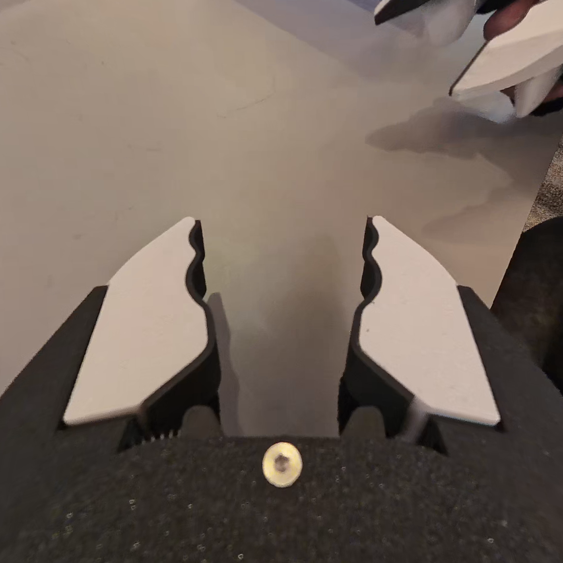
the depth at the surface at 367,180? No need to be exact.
Its depth is about 8 in.

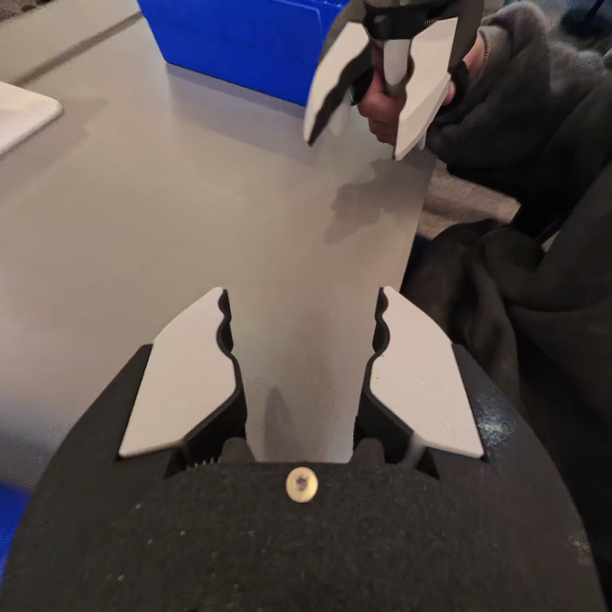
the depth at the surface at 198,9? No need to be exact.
Its depth is about 13 in.

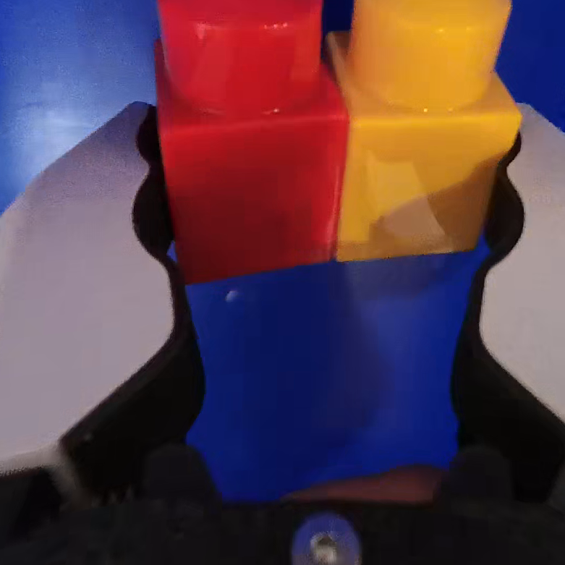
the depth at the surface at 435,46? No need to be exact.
Its depth is about 3 in.

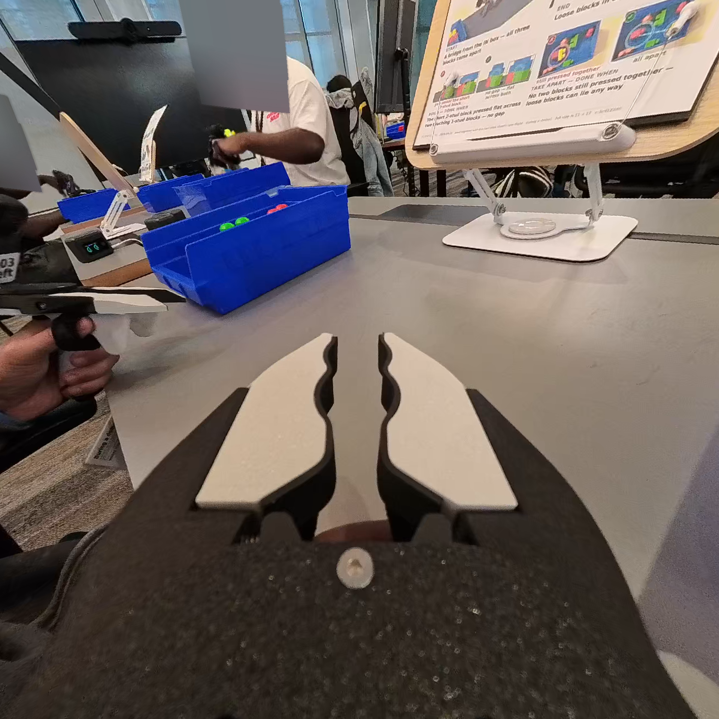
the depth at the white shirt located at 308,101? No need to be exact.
Its depth is about 44 in.

